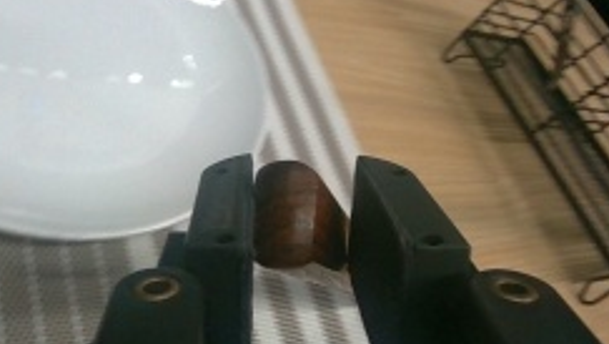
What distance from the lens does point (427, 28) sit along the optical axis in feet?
1.489

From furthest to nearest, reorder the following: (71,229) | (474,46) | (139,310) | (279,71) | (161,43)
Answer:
(474,46), (279,71), (161,43), (71,229), (139,310)

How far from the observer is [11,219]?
0.585ft

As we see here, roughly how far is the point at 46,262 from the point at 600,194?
16.16 inches

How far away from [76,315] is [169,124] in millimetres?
102

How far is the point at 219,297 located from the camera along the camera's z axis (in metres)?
0.076

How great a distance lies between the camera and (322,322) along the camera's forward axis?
24.4 cm

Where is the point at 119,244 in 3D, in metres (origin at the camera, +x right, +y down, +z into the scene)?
(-0.075, 0.029, 0.213)

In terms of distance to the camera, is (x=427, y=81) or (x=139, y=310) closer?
(x=139, y=310)

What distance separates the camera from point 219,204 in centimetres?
8.7

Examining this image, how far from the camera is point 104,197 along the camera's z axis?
21.3 cm

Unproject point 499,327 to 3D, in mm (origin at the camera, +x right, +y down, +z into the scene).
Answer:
(23, 18, 65)

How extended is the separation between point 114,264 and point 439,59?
315 millimetres

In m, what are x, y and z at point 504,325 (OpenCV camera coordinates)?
(0.023, 0.018, 0.066)

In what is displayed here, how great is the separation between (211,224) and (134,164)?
0.542ft

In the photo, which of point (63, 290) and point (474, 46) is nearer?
point (63, 290)

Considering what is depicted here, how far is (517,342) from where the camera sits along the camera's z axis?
0.062 m

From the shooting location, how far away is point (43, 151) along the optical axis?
21.5 cm

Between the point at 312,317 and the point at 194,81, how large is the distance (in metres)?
0.133

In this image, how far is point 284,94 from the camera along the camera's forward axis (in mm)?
318

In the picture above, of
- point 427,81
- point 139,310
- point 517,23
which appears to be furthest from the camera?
point 517,23

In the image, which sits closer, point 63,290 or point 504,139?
point 63,290

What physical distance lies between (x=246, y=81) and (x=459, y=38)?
0.215 m
